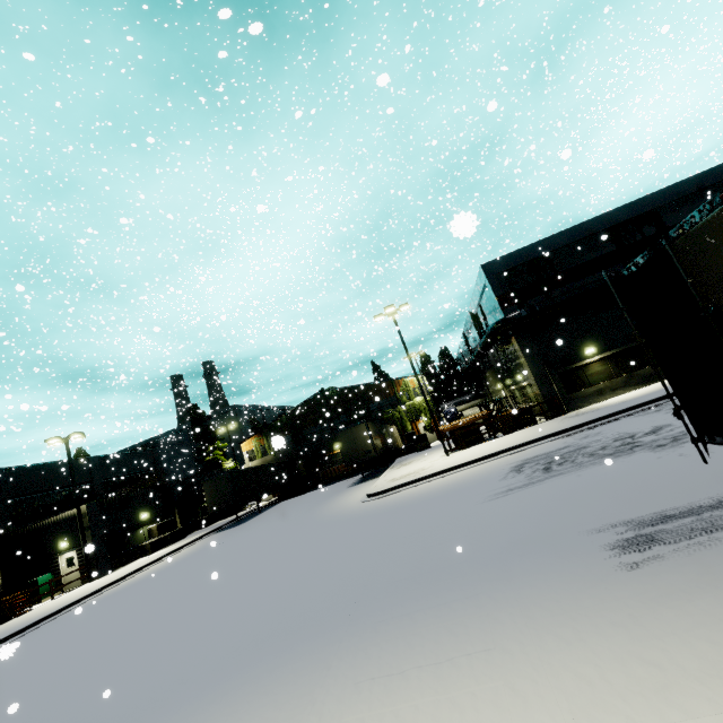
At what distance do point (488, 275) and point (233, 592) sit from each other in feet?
73.4

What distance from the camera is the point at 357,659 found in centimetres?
521

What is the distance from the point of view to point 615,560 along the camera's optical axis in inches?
210

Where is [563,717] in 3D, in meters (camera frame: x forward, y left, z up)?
(3.22, -1.80, -3.18)

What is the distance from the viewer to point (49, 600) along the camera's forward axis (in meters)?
23.6

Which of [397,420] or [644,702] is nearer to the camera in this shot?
[644,702]

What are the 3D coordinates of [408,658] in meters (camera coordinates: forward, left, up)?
(4.82, -0.62, -3.95)

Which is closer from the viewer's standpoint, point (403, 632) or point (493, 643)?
point (493, 643)

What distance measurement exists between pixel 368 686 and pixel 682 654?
11.2 ft

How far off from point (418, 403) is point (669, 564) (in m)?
36.6

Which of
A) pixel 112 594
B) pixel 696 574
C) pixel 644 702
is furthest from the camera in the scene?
pixel 112 594

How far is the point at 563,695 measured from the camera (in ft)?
11.3

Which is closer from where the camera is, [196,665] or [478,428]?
[196,665]

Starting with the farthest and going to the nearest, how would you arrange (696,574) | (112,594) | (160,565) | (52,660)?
(160,565)
(112,594)
(52,660)
(696,574)

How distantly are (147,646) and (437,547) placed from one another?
7.51 meters

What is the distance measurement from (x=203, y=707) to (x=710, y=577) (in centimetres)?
707

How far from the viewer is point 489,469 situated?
49.5ft

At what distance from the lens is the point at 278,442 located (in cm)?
386

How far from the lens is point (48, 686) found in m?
8.62

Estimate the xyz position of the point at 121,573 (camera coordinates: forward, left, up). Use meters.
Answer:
(22.69, 15.07, -13.29)

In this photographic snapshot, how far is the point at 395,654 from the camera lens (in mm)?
4988

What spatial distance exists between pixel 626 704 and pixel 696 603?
1627 millimetres

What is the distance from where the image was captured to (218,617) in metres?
9.09
